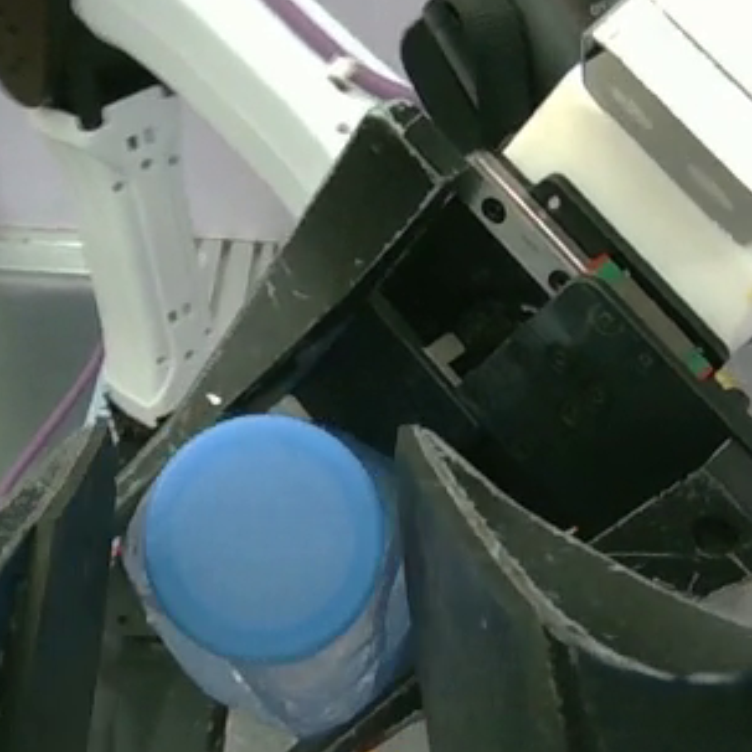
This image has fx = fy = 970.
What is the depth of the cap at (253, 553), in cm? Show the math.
Physical size ~ 3.1 cm
Opposite edges: (191, 636), (339, 439)
Size in the image = sqrt((339 - 191)**2 + (636 - 439)**2) = 246 px
Depth = focal length * physical size / size in the image = 970 * 3.1 / 246 = 12.2 cm
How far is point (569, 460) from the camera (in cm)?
18.9
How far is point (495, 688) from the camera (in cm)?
8.7
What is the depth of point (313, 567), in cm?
12.3
